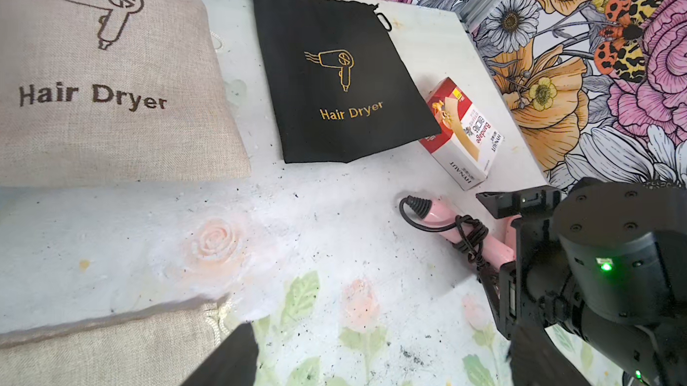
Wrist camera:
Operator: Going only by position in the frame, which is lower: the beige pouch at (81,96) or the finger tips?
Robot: In the frame, the finger tips appear lower than the beige pouch at (81,96).
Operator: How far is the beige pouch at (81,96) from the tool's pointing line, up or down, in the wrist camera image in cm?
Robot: Move 2.0 cm up.
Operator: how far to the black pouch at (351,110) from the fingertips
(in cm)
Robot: About 36.7 cm.
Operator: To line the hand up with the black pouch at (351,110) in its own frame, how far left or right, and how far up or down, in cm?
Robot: Move the gripper 5.0 cm left and 6.2 cm down.
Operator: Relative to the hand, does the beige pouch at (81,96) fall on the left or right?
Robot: Should be left.
